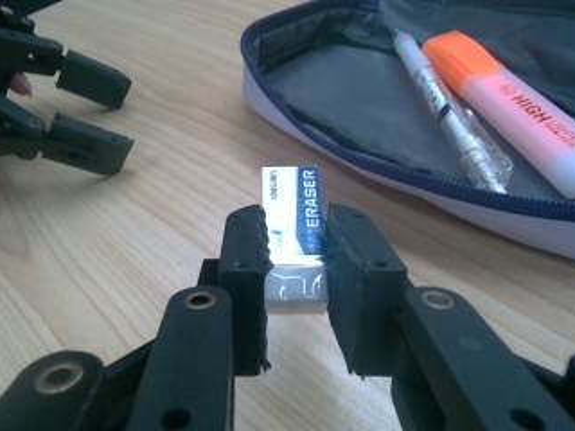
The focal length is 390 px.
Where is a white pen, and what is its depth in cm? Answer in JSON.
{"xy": [446, 112], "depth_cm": 18.3}
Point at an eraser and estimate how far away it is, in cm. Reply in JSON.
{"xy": [295, 223], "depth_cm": 9.9}
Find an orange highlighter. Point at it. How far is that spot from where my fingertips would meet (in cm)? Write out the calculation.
Where the fingertips would meet: pixel (292, 237), depth ≈ 11.2 cm
Orange highlighter: pixel (530, 117), depth ≈ 17.3 cm
Forward = object depth - fingertip depth = 17.3 - 11.2 = 6.1 cm
Right of the fingertips ≈ 11.1 cm
Down from the fingertips ≈ -5.0 cm
Total distance = √(forward² + right² + down²) = √(6.1² + 11.1² + (-5.0)²) = 13.6 cm
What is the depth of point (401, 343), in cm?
7.2
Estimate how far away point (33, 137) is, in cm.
17.8
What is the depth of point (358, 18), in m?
0.262
